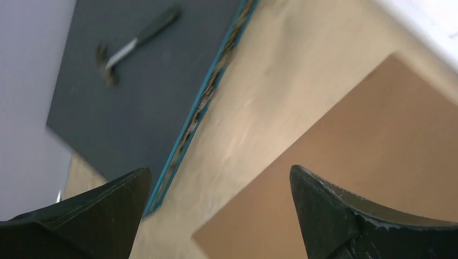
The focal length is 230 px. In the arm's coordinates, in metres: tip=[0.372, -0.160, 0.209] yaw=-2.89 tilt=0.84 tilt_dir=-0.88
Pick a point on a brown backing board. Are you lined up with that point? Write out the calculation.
Brown backing board: pixel (379, 145)
Where the gripper would land if lowered vertically: (285, 138)
Gap right in the image ≈ 0.114 m
Gap up in the image ≈ -0.003 m
Image right, in the arm's axes = (cos(yaw), sin(yaw)) = (cos(-2.89), sin(-2.89)) = (-0.969, -0.249)
Image up, in the arm's axes = (-sin(yaw), cos(yaw)) = (0.249, -0.969)
Move = gap right × image right + gap up × image up = 0.114 × (-0.969, -0.249) + (-0.003) × (0.249, -0.969) = (-0.111, -0.025) m
Goal = tip + move = (0.372, -0.160) + (-0.111, -0.025) = (0.261, -0.185) m
Distance to move = √((-0.111)² + (-0.025)²) = 0.114 m
Lined up (within 0.02 m)? 0.114 ≥ 0.02, so no
